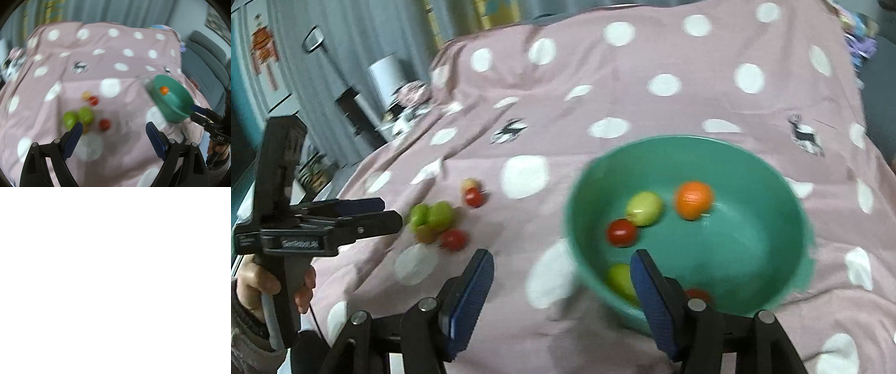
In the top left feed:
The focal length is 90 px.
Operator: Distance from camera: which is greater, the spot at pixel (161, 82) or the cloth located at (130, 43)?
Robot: the cloth located at (130, 43)
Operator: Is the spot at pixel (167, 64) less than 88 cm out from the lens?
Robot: yes
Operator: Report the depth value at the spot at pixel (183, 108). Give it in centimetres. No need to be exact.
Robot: about 30 cm
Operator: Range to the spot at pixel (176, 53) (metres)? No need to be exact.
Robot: about 0.55 m
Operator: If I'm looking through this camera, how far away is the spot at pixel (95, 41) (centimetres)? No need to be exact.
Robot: about 46 cm
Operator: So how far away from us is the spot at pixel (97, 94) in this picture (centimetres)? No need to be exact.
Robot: about 28 cm
